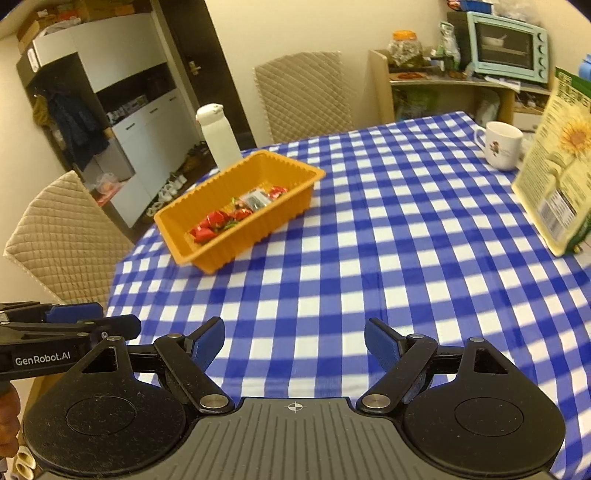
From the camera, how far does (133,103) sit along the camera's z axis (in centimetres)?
209.0

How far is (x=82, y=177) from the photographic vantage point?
1.78 meters

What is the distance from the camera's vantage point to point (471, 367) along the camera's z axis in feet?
0.21

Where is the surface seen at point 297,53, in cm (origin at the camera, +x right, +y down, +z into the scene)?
(1.5, -93.6, 103.4)

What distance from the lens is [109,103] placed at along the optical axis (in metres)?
1.77

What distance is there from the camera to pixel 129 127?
1935 millimetres

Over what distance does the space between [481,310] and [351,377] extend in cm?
17.5

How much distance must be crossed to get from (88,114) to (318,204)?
7.429 feet

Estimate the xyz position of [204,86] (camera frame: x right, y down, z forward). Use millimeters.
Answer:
(-1061, -1992, 2686)

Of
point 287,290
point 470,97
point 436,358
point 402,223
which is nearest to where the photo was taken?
point 436,358

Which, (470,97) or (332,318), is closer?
(332,318)

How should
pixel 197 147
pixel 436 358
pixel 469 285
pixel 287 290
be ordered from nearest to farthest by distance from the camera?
pixel 436 358 → pixel 469 285 → pixel 287 290 → pixel 197 147

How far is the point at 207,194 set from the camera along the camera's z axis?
532 mm

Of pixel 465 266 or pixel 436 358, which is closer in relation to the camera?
pixel 436 358

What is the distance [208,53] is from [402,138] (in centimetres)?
294.7

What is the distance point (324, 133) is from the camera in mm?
1282

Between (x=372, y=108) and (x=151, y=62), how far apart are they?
2.40 meters

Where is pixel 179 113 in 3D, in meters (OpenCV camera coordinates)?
(-1.295, -1.596, 2.629)

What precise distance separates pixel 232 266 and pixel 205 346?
333 millimetres

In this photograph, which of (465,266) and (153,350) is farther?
(465,266)

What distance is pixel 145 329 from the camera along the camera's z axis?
1.246ft

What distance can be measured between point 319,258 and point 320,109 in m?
1.08

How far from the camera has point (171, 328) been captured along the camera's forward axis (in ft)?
1.22
